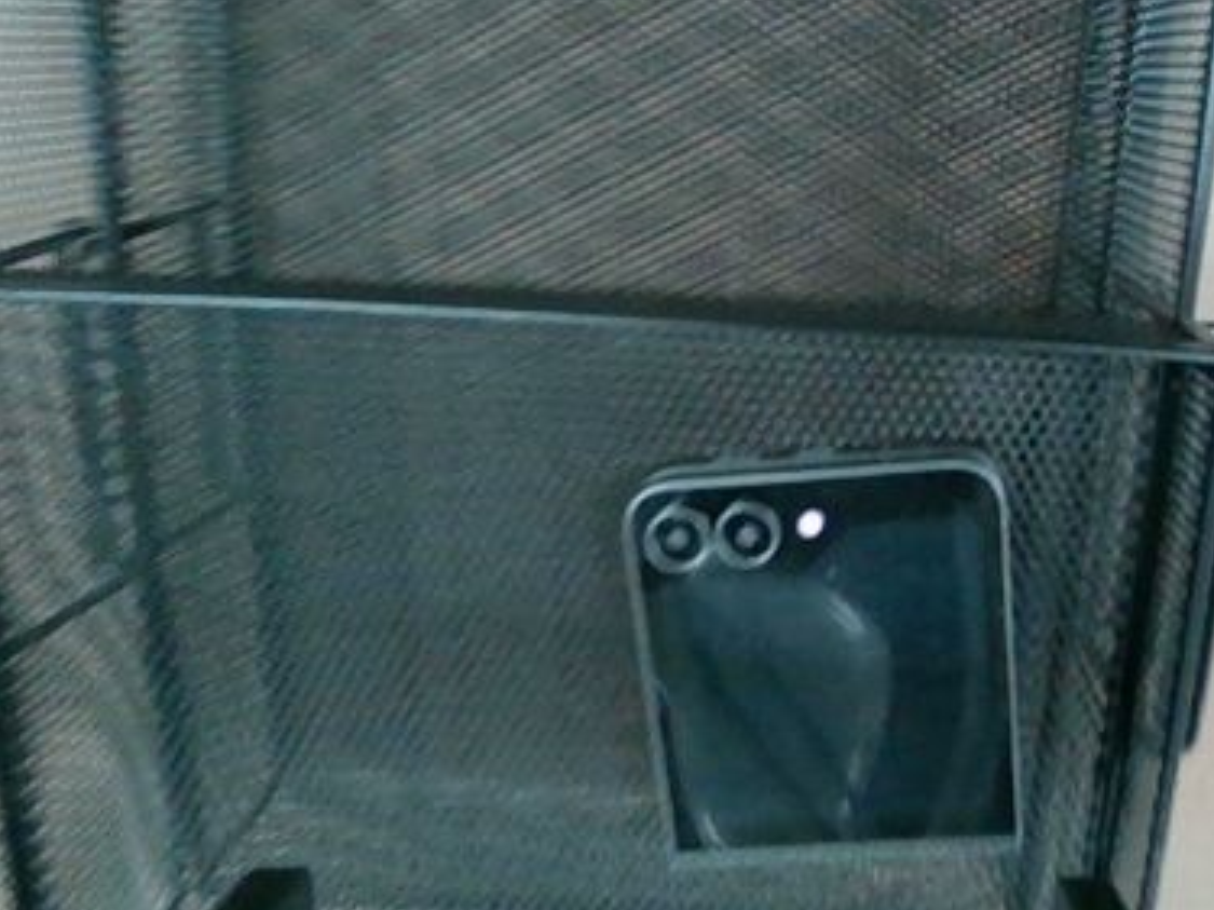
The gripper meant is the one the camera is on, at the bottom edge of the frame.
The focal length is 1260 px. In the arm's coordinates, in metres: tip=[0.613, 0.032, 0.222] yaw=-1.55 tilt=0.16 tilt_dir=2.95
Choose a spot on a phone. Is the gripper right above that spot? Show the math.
Phone: pixel (823, 633)
Where the gripper would land: (732, 646)
Gap right in the picture ≈ 0.017 m
Gap up in the picture ≈ 0.004 m
Picture right, in the arm's axes = (cos(yaw), sin(yaw)) = (cos(-1.55), sin(-1.55)) = (0.021, -1.000)
Picture up, in the arm's axes = (-sin(yaw), cos(yaw)) = (1.000, 0.021)
Move = gap right × picture right + gap up × picture up = 0.017 × (0.021, -1.000) + 0.004 × (1.000, 0.021) = (0.004, -0.017) m
Target = tip + move = (0.613, 0.032) + (0.004, -0.017) = (0.617, 0.015) m
Length of the move = √(0.004² + (-0.017)²) = 0.017 m
Lined up (within 0.02 m)? 0.017 < 0.02, so yes
